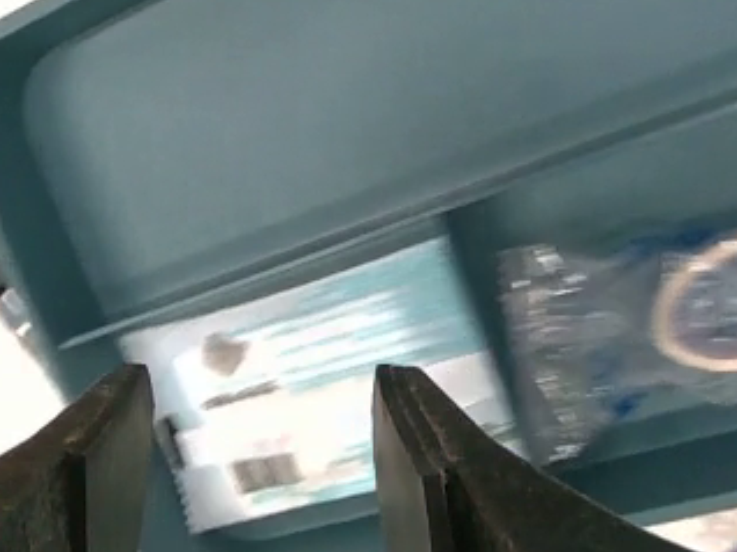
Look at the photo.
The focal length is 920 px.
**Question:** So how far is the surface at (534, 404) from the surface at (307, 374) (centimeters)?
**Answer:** Straight line: 5.7cm.

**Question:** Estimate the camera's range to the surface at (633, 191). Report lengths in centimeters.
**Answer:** Its depth is about 20.7cm.

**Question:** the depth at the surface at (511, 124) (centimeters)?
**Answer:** The depth is 21.0cm.

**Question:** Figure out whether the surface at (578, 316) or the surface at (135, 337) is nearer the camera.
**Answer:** The closer one is the surface at (578, 316).

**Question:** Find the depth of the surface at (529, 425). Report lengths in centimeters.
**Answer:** Somewhere near 22.0cm.

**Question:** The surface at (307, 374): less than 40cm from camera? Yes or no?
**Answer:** yes

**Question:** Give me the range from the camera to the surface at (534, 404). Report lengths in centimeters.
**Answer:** 21.6cm, roughly.

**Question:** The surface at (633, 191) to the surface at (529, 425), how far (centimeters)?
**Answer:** roughly 5.9cm

